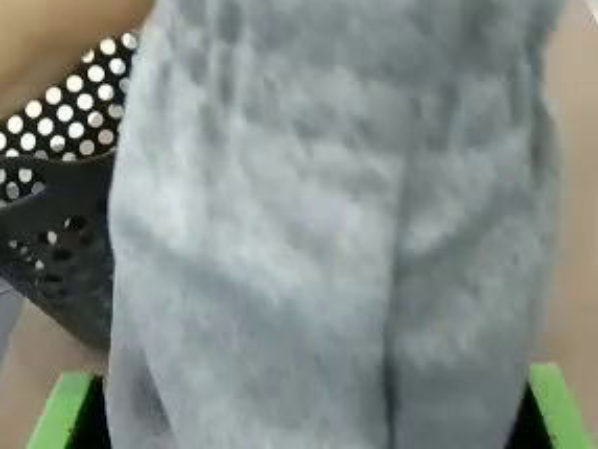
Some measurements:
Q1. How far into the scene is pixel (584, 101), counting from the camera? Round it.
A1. Depth: 63 cm.

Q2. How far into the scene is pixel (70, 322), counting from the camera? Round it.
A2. Depth: 56 cm.

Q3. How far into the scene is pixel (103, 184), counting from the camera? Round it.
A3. Depth: 46 cm.

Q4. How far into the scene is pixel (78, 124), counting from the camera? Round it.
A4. Depth: 67 cm.

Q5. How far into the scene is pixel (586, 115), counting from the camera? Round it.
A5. Depth: 62 cm.

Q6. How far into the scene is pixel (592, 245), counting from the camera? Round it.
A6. Depth: 53 cm.

